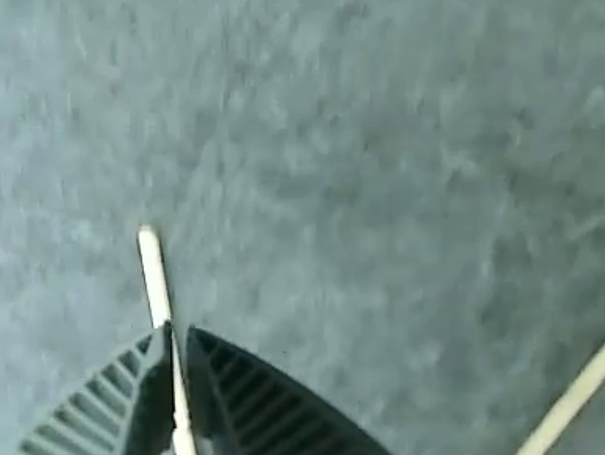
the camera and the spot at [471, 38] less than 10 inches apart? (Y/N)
Y

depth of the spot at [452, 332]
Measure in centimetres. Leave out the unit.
21

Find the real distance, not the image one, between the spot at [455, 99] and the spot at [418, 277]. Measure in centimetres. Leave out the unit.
5

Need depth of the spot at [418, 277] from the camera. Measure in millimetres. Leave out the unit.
209

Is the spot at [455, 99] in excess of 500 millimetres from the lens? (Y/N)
N

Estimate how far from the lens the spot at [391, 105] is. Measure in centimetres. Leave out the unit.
20

